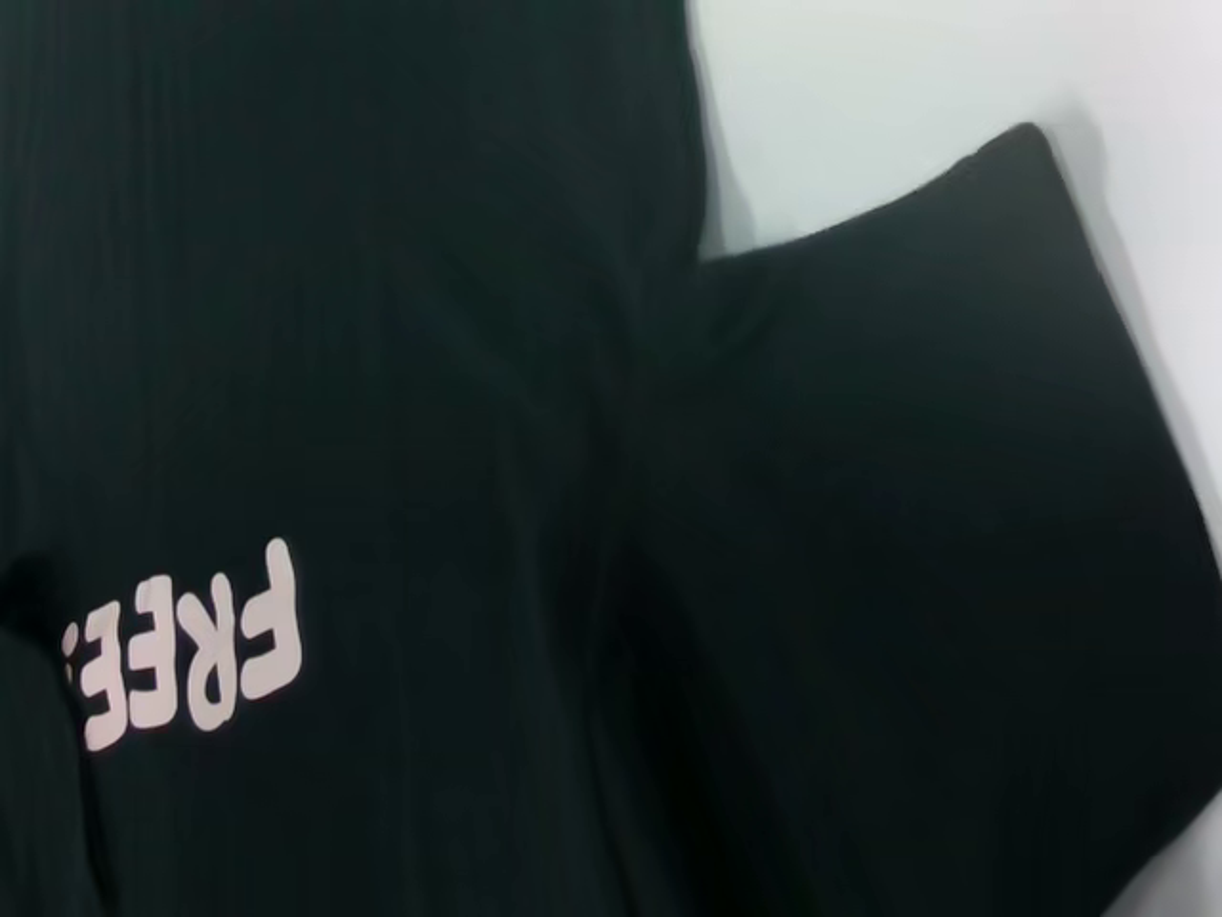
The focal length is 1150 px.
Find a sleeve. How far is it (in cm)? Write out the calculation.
Position in the image: (923, 530)
Edges: (700, 664), (1182, 471)
Size in pixels = √((1182 − 700)² + (664 − 471)²) = 519 px
Physical size ≈ 10.8 cm
Depth = focal length × physical size / size in pixels = 1150 × 10.8 / 519 = 23.9 cm
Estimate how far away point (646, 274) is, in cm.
28.2
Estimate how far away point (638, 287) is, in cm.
28.4
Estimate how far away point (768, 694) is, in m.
0.247
